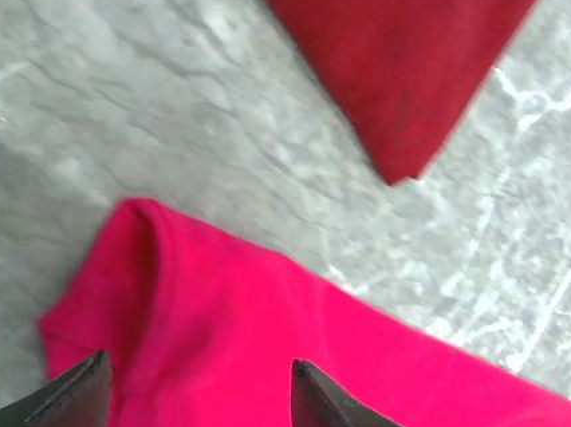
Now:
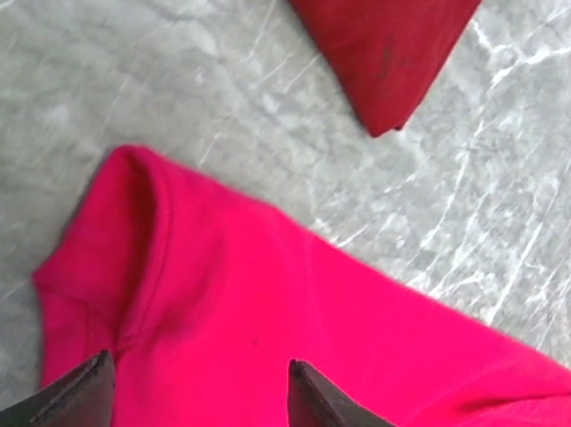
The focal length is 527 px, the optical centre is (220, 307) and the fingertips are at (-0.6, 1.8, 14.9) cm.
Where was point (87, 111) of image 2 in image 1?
[97, 165]
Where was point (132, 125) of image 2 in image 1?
[141, 177]
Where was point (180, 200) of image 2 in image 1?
[185, 248]
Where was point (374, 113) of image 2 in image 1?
[391, 161]
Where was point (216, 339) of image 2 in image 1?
[222, 384]
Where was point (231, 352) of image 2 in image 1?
[238, 398]
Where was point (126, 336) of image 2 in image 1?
[130, 382]
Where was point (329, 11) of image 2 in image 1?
[344, 63]
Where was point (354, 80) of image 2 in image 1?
[371, 130]
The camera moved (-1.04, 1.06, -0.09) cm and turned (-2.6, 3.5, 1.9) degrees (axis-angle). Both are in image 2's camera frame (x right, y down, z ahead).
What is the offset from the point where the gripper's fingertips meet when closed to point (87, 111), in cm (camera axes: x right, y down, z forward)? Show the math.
Same point in image 1: (97, 165)
Lens distortion: small
With the camera's turn undone = (97, 165) rotated by (2.6, -3.5, -1.9) degrees = (55, 141)
Disparity in x = 55 - 87 = -32 px
Pixels from centre = 55 - 220 = -165 px
Depth = (focal length · move right - pixels from centre · move ahead) / disparity = (527 · (-1.04) - (-165) · (-0.09)) / (-32) = (-548.08 - 14.85) / (-32) = -562.93 / (-32) = 17.6 cm
Right of the camera = (x - centre x) · depth / focal length = (87 - 220) · 17.6 / 527 = -4.4 cm
Down from the camera = (y - centre y) · depth / focal length = (111 - 307) · 17.6 / 527 = -6.5 cm
Offset = (right, down, depth) - fingertips = (-4.4, -6.5, 17.6) - (-0.6, 1.8, 14.9) = (-3.8, -8.3, 2.7) cm
Between the fingers? no
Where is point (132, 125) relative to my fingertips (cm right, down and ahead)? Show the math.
Same point in image 1: (141, 177)
Lens distortion: small
With the camera's turn undone = (141, 177) rotated by (2.6, -3.5, -1.9) degrees = (102, 153)
Disparity in x = 102 - 132 = -30 px
Pixels from centre = 102 - 220 = -118 px
Depth = (focal length · move right - pixels from centre · move ahead) / disparity = (527 · (-1.04) - (-118) · (-0.09)) / (-30) = (-548.08 - 10.62) / (-30) = -558.7 / (-30) = 18.6 cm
Right of the camera = (x - centre x) · depth / focal length = (132 - 220) · 18.6 / 527 = -3.1 cm
Down from the camera = (y - centre y) · depth / focal length = (125 - 307) · 18.6 / 527 = -6.4 cm
Offset = (right, down, depth) - fingertips = (-3.1, -6.4, 18.6) - (-0.6, 1.8, 14.9) = (-2.5, -8.2, 3.7) cm
Between the fingers? no
